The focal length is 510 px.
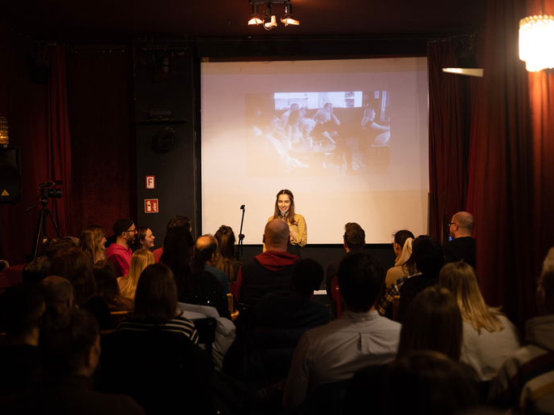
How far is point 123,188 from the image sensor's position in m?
7.33

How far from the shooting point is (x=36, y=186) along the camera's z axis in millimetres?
6729

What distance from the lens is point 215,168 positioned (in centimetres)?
708

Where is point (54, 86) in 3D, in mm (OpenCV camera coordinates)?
(-3005, -1640, 6978)

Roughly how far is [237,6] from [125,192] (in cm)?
306

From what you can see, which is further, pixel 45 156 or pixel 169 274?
pixel 45 156

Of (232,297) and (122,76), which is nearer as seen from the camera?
(232,297)

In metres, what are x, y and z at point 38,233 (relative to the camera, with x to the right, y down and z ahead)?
(-2.68, 0.29, 5.80)

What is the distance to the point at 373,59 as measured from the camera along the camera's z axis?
6.95 meters

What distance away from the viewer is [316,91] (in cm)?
697

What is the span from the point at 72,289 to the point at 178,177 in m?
4.53

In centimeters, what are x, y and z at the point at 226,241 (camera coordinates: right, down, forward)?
(-42, 28, 426)

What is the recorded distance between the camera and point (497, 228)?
292cm

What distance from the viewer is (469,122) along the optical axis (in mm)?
6884

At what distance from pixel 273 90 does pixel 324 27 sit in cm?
105

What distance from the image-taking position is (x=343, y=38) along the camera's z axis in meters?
6.92

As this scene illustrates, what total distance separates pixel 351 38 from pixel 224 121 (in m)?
2.06

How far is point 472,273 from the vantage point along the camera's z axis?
2.20 meters

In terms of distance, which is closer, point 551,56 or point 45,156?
point 551,56

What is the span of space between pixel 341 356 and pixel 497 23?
7.19 ft

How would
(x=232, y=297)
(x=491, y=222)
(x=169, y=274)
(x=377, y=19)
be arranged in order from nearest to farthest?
1. (x=169, y=274)
2. (x=491, y=222)
3. (x=232, y=297)
4. (x=377, y=19)

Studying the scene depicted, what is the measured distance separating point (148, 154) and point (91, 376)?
555cm

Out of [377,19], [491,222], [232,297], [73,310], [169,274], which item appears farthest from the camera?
[377,19]
